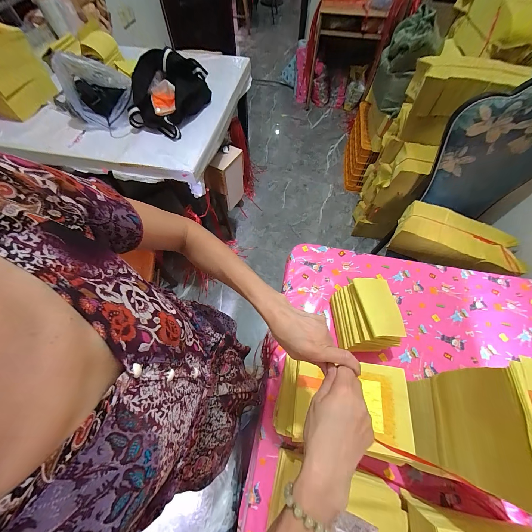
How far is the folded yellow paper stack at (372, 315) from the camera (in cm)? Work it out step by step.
Opposite edges: (332, 316), (402, 316)
Physical span ≈ 19.1 cm
Span in the image = 402 - 332 = 70 px
Focal length ≈ 230 px
Depth = focal length × physical span / span in the image = 230 × 19.1 / 70 = 62.8 cm
